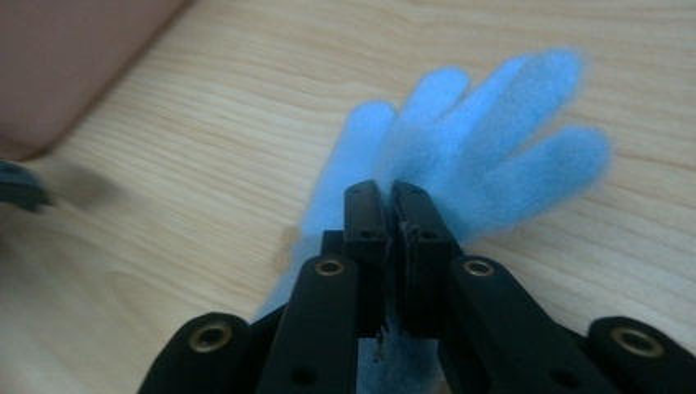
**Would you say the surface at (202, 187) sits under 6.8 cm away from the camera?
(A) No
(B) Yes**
(A) No

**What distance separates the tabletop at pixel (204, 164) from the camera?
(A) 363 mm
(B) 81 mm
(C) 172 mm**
(C) 172 mm

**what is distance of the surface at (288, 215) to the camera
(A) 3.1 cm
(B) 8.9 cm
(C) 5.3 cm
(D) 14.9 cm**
(D) 14.9 cm

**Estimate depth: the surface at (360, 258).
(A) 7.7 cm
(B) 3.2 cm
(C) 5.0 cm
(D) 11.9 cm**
(A) 7.7 cm

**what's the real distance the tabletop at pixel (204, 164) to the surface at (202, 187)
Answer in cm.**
1.3 cm

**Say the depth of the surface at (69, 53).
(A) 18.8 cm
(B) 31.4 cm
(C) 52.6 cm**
(A) 18.8 cm

